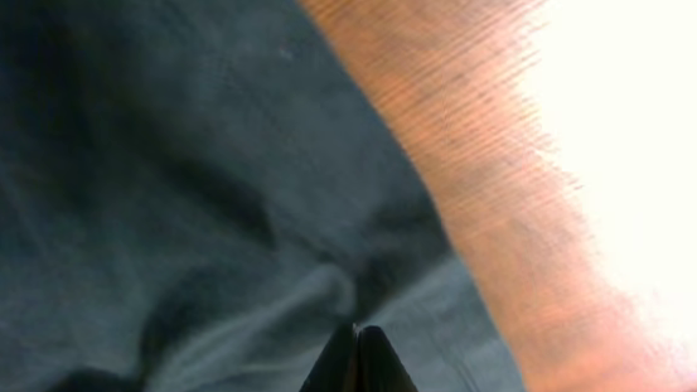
Q1. Depth to the point at [76, 207], please. Write numbers in words.
A1. Twelve centimetres.

Q2. In this picture, how far from the camera is the point at [95, 376]? Write numbers in words.
A2. Sixteen centimetres.

Q3. How far does the camera sit from the point at [400, 25]? Write numbers in words.
A3. Nine centimetres.

Q4. Tell me how far into the scene the point at [478, 150] sits, measured from the camera. Write numbers in words.
A4. Eleven centimetres.

Q5. What's nearer the camera in this picture, the point at [264, 246] or the point at [609, 29]?
A5. The point at [609, 29].

